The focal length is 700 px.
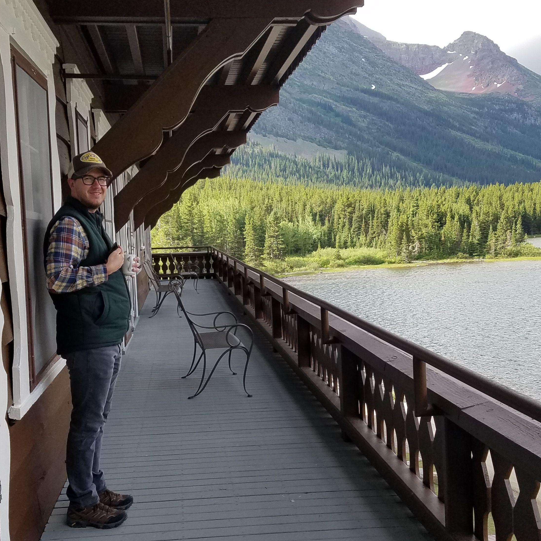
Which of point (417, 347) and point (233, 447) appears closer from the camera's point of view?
point (417, 347)

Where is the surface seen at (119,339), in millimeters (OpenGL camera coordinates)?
(-627, -287, -2888)

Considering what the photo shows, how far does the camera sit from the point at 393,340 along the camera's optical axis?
3142mm

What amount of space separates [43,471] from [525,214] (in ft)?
99.3

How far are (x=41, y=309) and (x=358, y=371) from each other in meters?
1.94

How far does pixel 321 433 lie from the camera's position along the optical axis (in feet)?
14.4

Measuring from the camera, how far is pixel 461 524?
2.54 m

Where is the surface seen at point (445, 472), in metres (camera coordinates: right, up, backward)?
(0.66, -0.76, -2.59)

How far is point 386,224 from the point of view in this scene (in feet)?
142

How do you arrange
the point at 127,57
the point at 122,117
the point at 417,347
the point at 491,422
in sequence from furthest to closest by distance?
the point at 127,57
the point at 122,117
the point at 417,347
the point at 491,422

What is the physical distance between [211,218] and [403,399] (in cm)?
5419

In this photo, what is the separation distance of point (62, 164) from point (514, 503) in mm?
3183

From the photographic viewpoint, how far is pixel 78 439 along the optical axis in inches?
112

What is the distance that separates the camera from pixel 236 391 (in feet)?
18.5

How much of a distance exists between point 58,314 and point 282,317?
4691 millimetres

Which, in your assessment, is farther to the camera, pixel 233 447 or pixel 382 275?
pixel 382 275

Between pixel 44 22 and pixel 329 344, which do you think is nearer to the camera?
pixel 44 22

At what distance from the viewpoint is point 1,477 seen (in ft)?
7.20

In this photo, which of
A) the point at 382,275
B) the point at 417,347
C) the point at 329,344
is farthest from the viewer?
the point at 382,275

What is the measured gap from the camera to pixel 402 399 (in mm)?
3540

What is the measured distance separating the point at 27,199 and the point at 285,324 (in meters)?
4.47

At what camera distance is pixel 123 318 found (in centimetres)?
292

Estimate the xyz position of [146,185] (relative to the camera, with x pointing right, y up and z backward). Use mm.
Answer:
(-1306, 892, -7394)
